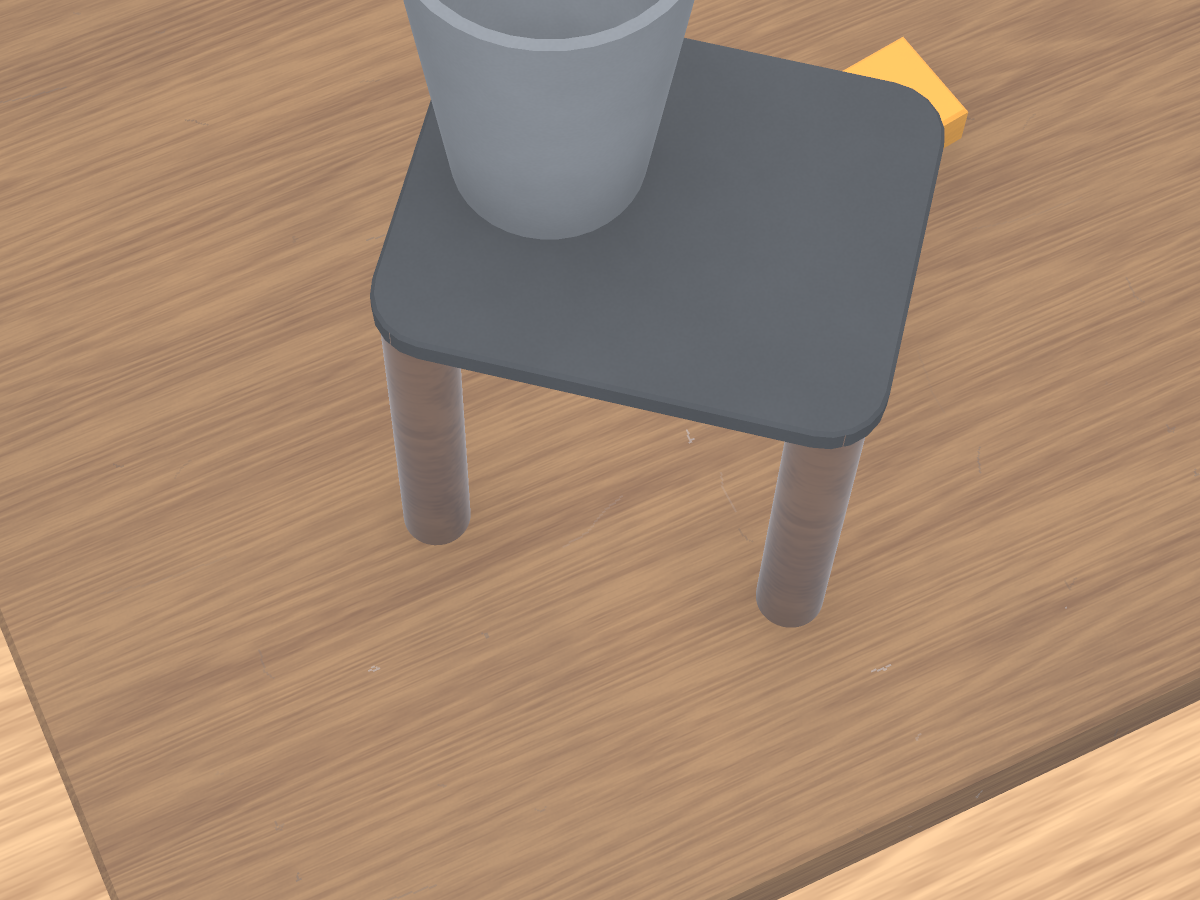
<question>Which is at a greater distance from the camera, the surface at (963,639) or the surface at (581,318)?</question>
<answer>The surface at (963,639)</answer>
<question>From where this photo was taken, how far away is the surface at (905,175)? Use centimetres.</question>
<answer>61.3 centimetres</answer>
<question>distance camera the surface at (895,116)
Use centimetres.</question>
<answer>62.0 centimetres</answer>
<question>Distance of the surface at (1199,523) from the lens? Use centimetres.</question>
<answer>70.4 centimetres</answer>
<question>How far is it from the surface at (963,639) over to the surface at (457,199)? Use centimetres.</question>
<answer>19.2 centimetres</answer>
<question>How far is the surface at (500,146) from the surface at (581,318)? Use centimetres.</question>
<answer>5.2 centimetres</answer>
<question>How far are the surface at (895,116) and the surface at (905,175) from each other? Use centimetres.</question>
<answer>1.7 centimetres</answer>
